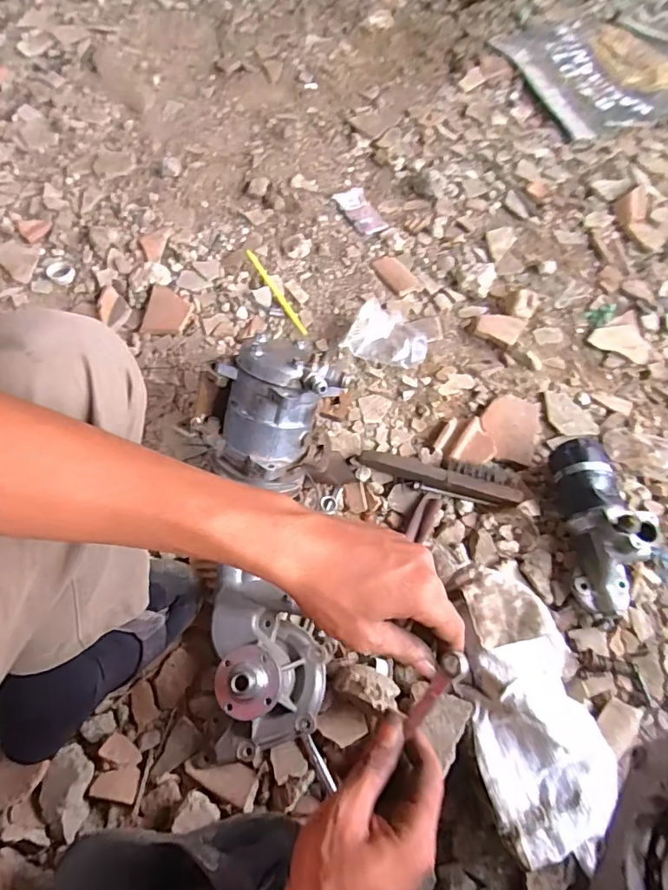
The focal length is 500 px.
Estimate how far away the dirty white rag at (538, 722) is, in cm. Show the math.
Edges: (486, 568), (588, 874)
Actual size ≈ 38.3 cm
Size in the image = √((588 − 486)² + (874 − 568)²) = 323 px
Distance = focal length × actual size ÷ size in the image = 500 × 38.3 ÷ 323 = 59.3 cm
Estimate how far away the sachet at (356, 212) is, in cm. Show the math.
Edges: (344, 191), (376, 234)
Actual size ≈ 10.3 cm
Size in the image = √((376 − 344)² + (234 − 191)²) = 54 px
Distance = focal length × actual size ÷ size in the image = 500 × 10.3 ÷ 54 = 95.4 cm
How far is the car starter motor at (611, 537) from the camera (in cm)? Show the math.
Edges: (578, 436), (623, 615)
Actual size ≈ 25.0 cm
Size in the image = √((623 − 578)² + (615 − 436)²) = 185 px
Distance = focal length × actual size ÷ size in the image = 500 × 25.0 ÷ 185 = 67.6 cm
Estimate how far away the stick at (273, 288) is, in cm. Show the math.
Edges: (246, 251), (307, 335)
Actual size ≈ 18.0 cm
Size in the image = √((307 − 246)² + (335 − 251)²) = 104 px
Distance = focal length × actual size ÷ size in the image = 500 × 18.0 ÷ 104 = 86.5 cm
